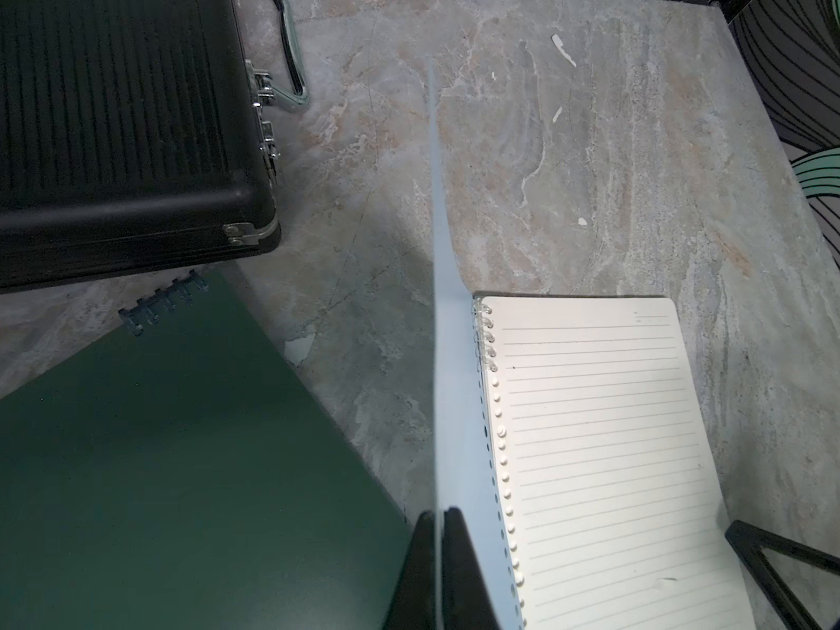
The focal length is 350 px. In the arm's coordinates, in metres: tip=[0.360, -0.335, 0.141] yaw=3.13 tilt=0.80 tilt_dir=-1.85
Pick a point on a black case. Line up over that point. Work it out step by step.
Black case: pixel (108, 147)
Going straight down, the gripper lands at: (387, 472)
Error right in the image ≈ -0.140 m
Error up in the image ≈ 0.138 m
Image right, in the arm's axes = (cos(yaw), sin(yaw)) = (cos(3.13), sin(3.13)) = (-1.000, 0.012)
Image up, in the arm's axes = (-sin(yaw), cos(yaw)) = (-0.012, -1.000)
Move = error right · image right + error up · image up = -0.140 · (-1.000, 0.012) + 0.138 · (-0.012, -1.000) = (0.138, -0.140) m
Target = tip + move = (0.360, -0.335) + (0.138, -0.140) = (0.498, -0.475) m
Length of the move = √(0.138² + (-0.140)²) = 0.197 m
Already lined up (within 0.02 m)? 0.197 ≥ 0.02, so no
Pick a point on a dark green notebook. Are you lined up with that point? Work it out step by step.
Dark green notebook: pixel (161, 493)
Going straight down, the gripper lands at: (387, 472)
Error right in the image ≈ -0.116 m
Error up in the image ≈ -0.006 m
Image right, in the arm's axes = (cos(yaw), sin(yaw)) = (cos(3.13), sin(3.13)) = (-1.000, 0.012)
Image up, in the arm's axes = (-sin(yaw), cos(yaw)) = (-0.012, -1.000)
Move = error right · image right + error up · image up = -0.116 · (-1.000, 0.012) + (-0.006) · (-0.012, -1.000) = (0.116, 0.005) m
Target = tip + move = (0.360, -0.335) + (0.116, 0.005) = (0.476, -0.330) m
Length of the move = √(0.116² + 0.005²) = 0.116 m
Lined up (within 0.02 m)? 0.116 ≥ 0.02, so no
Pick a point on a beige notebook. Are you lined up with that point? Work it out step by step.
Beige notebook: pixel (620, 554)
Going straight down, the gripper lands at: (387, 472)
Error right in the image ≈ 0.157 m
Error up in the image ≈ -0.053 m
Image right, in the arm's axes = (cos(yaw), sin(yaw)) = (cos(3.13), sin(3.13)) = (-1.000, 0.012)
Image up, in the arm's axes = (-sin(yaw), cos(yaw)) = (-0.012, -1.000)
Move = error right · image right + error up · image up = 0.157 · (-1.000, 0.012) + (-0.053) · (-0.012, -1.000) = (-0.156, 0.055) m
Target = tip + move = (0.360, -0.335) + (-0.156, 0.055) = (0.204, -0.280) m
Length of the move = √((-0.156)² + 0.055²) = 0.165 m
Lined up (within 0.02 m)? 0.165 ≥ 0.02, so no
